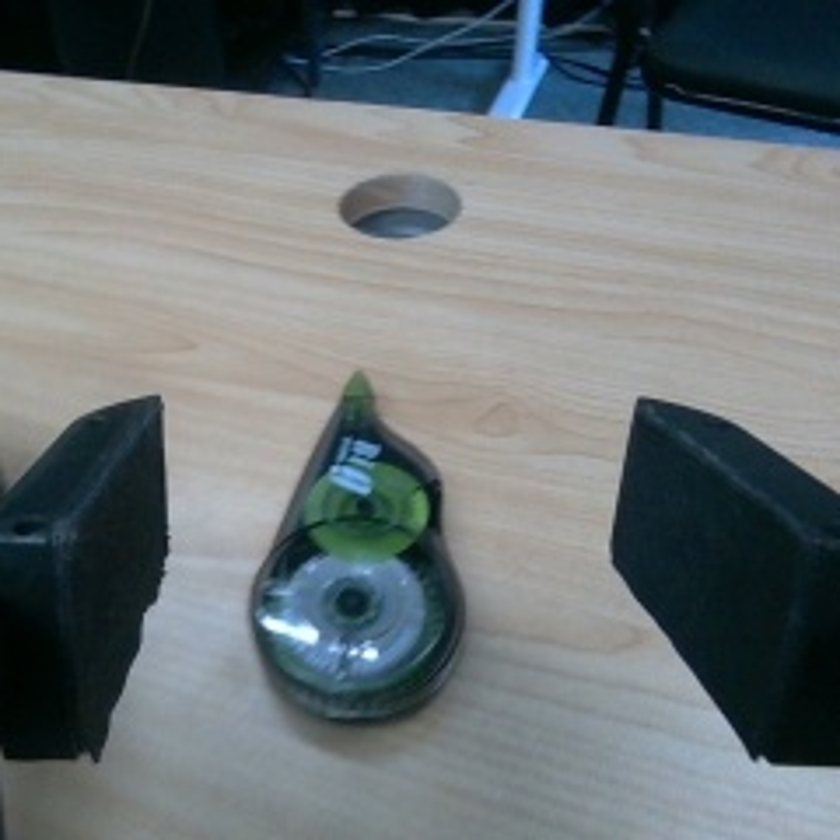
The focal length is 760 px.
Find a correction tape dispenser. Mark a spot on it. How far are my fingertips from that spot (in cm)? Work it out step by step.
Where the fingertips would meet: at (377, 463), depth ≈ 11.2 cm
Correction tape dispenser: at (358, 589), depth ≈ 17.5 cm
Ahead = object depth - fingertip depth = 17.5 - 11.2 = 6.3 cm
Right of the fingertips ≈ 0.1 cm
Down from the fingertips ≈ 3.3 cm
Total distance = √(ahead² + right² + down²) = √(6.3² + 0.1² + 3.3²) = 7.1 cm
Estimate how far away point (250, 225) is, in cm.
31.0
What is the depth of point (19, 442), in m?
0.24
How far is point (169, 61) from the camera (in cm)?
146.5
